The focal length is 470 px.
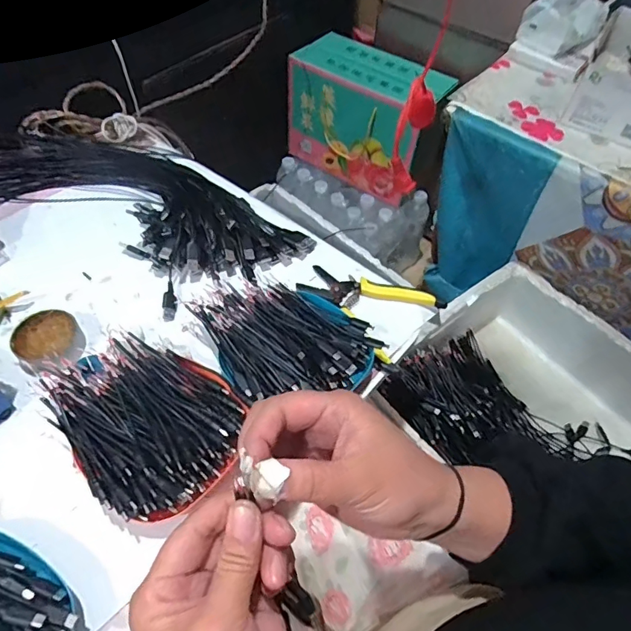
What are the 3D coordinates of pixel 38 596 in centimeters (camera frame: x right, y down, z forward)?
(-20.2, 20.5, 34.0)

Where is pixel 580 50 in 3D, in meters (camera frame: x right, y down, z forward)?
(0.457, -0.456, 0.804)

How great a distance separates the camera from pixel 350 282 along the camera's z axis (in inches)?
21.95

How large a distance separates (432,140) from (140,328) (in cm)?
74.2

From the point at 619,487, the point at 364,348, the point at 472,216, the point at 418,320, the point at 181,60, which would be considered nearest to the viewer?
the point at 619,487

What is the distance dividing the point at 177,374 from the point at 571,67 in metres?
0.814

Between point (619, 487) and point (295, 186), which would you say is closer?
point (619, 487)

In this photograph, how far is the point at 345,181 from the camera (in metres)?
1.100

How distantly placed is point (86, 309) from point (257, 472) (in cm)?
38.6

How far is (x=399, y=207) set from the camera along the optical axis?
1.066 m

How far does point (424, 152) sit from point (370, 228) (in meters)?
0.200

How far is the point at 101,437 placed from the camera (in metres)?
0.389

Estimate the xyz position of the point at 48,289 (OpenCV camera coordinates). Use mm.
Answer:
(-311, -30, 543)

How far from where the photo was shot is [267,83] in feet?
3.443

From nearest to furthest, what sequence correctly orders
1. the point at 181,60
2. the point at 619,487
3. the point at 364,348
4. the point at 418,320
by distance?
the point at 619,487, the point at 364,348, the point at 418,320, the point at 181,60

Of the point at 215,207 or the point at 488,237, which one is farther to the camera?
the point at 488,237

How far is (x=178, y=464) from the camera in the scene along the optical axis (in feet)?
1.227

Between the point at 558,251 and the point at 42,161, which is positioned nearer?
the point at 42,161

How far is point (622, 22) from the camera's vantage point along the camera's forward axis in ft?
2.527

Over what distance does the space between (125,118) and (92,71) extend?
0.071 meters

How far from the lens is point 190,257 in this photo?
1.785 feet

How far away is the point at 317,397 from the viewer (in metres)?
0.267

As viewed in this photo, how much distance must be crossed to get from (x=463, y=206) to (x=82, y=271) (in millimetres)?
647
